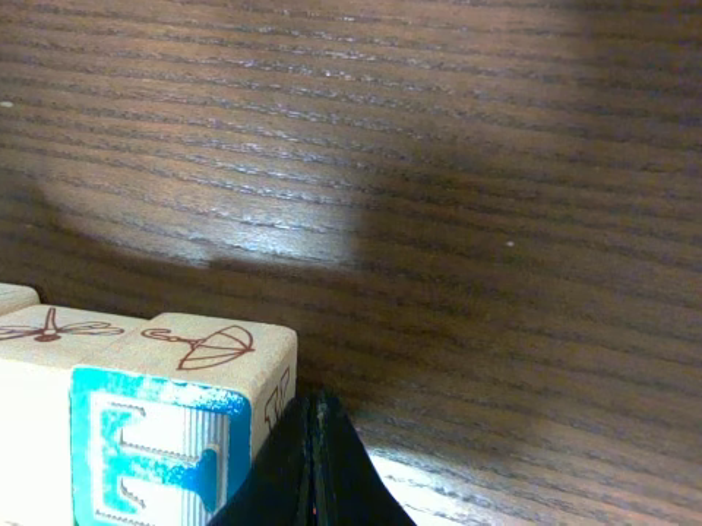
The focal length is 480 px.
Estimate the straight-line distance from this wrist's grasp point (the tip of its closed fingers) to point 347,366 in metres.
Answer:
0.017

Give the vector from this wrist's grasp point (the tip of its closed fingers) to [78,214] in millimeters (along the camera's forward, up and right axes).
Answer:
(2, 45, -49)

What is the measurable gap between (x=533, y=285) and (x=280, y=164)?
0.167 feet

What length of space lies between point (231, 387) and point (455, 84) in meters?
0.062

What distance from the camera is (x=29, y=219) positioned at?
9.8 cm

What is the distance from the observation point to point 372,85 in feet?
0.279

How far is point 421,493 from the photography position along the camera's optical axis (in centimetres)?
9.8

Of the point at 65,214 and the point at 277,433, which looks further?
the point at 65,214

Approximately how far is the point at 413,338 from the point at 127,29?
8.2 cm

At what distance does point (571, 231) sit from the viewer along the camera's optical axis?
8.5 centimetres

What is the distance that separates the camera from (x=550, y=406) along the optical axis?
0.091 m

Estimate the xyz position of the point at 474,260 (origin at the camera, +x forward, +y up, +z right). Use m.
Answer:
(0.088, 0.000, 0.022)

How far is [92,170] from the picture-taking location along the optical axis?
0.310ft

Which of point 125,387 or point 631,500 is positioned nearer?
point 125,387

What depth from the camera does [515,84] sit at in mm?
82

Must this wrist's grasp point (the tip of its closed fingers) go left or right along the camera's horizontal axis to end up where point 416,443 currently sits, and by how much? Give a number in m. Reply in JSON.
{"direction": "right", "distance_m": 0.023}

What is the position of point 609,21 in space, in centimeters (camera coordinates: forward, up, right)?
(7.9, 3.8, 4.1)

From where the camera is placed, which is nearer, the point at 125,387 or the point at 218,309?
the point at 125,387

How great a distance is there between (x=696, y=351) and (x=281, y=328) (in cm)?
7.3

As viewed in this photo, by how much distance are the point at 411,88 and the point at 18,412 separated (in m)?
0.085

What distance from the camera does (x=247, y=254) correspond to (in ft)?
0.307

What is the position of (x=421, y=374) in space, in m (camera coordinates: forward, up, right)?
(0.093, -0.022, 0.013)

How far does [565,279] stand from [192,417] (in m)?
0.066

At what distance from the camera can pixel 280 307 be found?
0.095 meters
